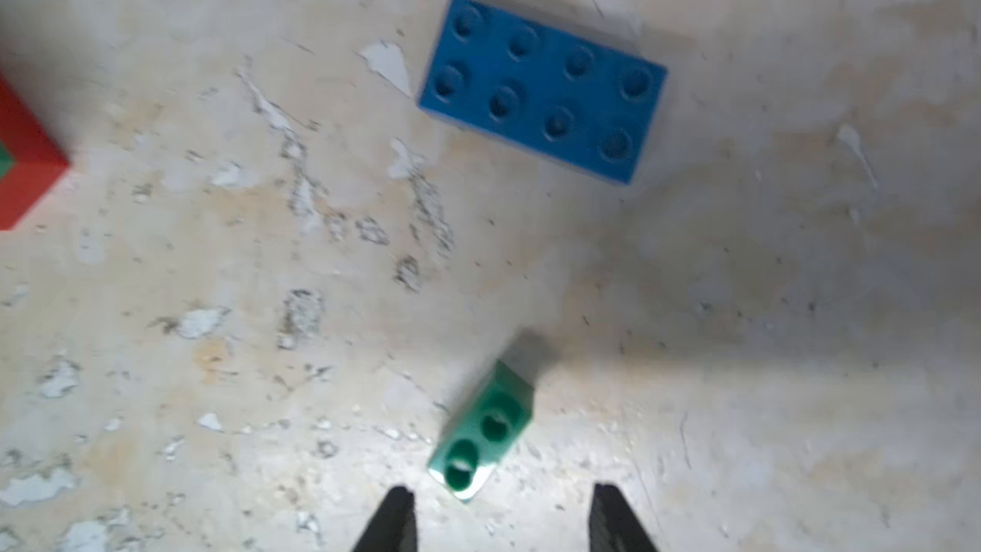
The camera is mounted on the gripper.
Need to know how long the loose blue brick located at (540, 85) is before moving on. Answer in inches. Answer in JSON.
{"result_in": 2.4}
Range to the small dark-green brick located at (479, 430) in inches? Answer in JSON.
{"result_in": 5.6}
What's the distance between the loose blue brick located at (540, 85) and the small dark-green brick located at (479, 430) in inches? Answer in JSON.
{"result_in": 3.5}
